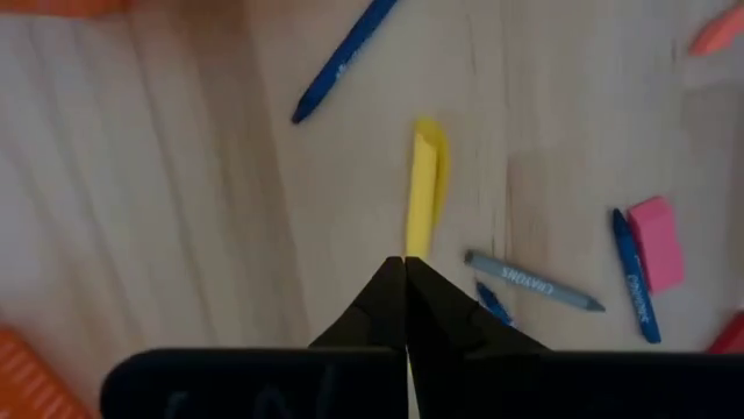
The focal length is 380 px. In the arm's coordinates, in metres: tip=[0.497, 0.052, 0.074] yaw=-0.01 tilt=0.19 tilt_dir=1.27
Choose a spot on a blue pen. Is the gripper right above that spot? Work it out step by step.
Blue pen: at (343, 64)
Going straight down, the gripper lands at: (387, 224)
Offset right in the picture ≈ -0.021 m
Offset up in the picture ≈ 0.074 m
Picture right, in the arm's axes = (cos(yaw), sin(yaw)) = (cos(-0.01), sin(-0.01)) = (1.000, -0.010)
Picture up, in the arm's axes = (-sin(yaw), cos(yaw)) = (0.010, 1.000)
Move = offset right × picture right + offset up × picture up = -0.021 × (1.000, -0.010) + 0.074 × (0.010, 1.000) = (-0.020, 0.074) m
New position = tip + move = (0.497, 0.052) + (-0.020, 0.074) = (0.477, 0.126) m
Length of the move = √((-0.020)² + 0.074²) = 0.077 m
Lined up (within 0.02 m)? 0.077 ≥ 0.02, so no
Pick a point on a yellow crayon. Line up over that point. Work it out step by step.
Yellow crayon: at (424, 185)
Going straight down, the gripper lands at: (387, 224)
Offset right in the picture ≈ 0.018 m
Offset up in the picture ≈ 0.020 m
Picture right, in the arm's axes = (cos(yaw), sin(yaw)) = (cos(-0.01), sin(-0.01)) = (1.000, -0.010)
Picture up, in the arm's axes = (-sin(yaw), cos(yaw)) = (0.010, 1.000)
Move = offset right × picture right + offset up × picture up = 0.018 × (1.000, -0.010) + 0.020 × (0.010, 1.000) = (0.018, 0.020) m
New position = tip + move = (0.497, 0.052) + (0.018, 0.020) = (0.515, 0.072) m
Length of the move = √(0.018² + 0.020²) = 0.027 m
Lined up before the move (within 0.02 m)? 0.027 ≥ 0.02, so no
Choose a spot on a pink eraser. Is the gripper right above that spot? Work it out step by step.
Pink eraser: at (657, 242)
Going straight down, the gripper lands at: (387, 224)
Offset right in the picture ≈ 0.146 m
Offset up in the picture ≈ -0.013 m
Picture right, in the arm's axes = (cos(yaw), sin(yaw)) = (cos(-0.01), sin(-0.01)) = (1.000, -0.010)
Picture up, in the arm's axes = (-sin(yaw), cos(yaw)) = (0.010, 1.000)
Move = offset right × picture right + offset up × picture up = 0.146 × (1.000, -0.010) + (-0.013) × (0.010, 1.000) = (0.146, -0.014) m
New position = tip + move = (0.497, 0.052) + (0.146, -0.014) = (0.643, 0.038) m
Length of the move = √(0.146² + (-0.014)²) = 0.147 m
Lined up (within 0.02 m)? 0.147 ≥ 0.02, so no
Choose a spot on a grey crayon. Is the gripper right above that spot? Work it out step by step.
Grey crayon: at (535, 281)
Going straight down, the gripper lands at: (387, 224)
Offset right in the picture ≈ 0.078 m
Offset up in the picture ≈ -0.031 m
Picture right, in the arm's axes = (cos(yaw), sin(yaw)) = (cos(-0.01), sin(-0.01)) = (1.000, -0.010)
Picture up, in the arm's axes = (-sin(yaw), cos(yaw)) = (0.010, 1.000)
Move = offset right × picture right + offset up × picture up = 0.078 × (1.000, -0.010) + (-0.031) × (0.010, 1.000) = (0.078, -0.032) m
New position = tip + move = (0.497, 0.052) + (0.078, -0.032) = (0.575, 0.020) m
Length of the move = √(0.078² + (-0.032)²) = 0.084 m
Lined up (within 0.02 m)? 0.084 ≥ 0.02, so no
